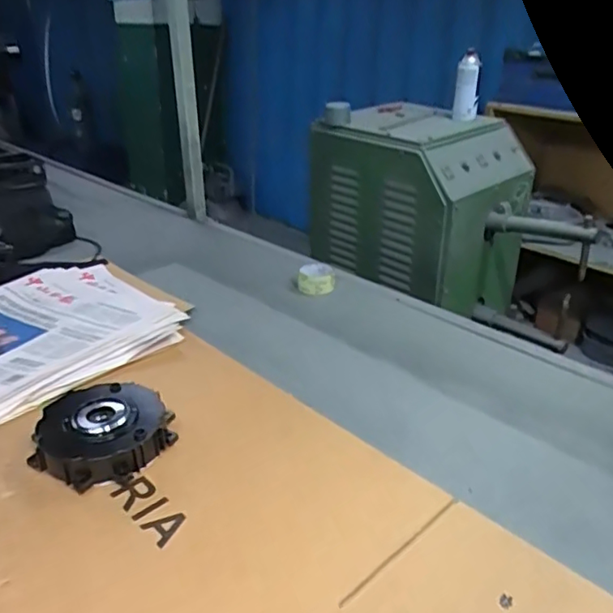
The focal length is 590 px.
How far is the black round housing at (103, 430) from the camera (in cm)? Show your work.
Edge pixels: (29, 457), (173, 420)
Actual span ≈ 21.0 cm
Span in pixels = sqrt((173 - 29)^2 + (457 - 420)^2) = 149 px
Depth = focal length * actual span / span in pixels = 590 * 21.0 / 149 = 83.2 cm
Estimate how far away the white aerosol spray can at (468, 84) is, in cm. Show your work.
Edge pixels: (471, 47), (463, 120)
Actual span ≈ 19.0 cm
Span in pixels = sqrt((471 - 463)^2 + (120 - 47)^2) = 73 px
Depth = focal length * actual span / span in pixels = 590 * 19.0 / 73 = 153.6 cm
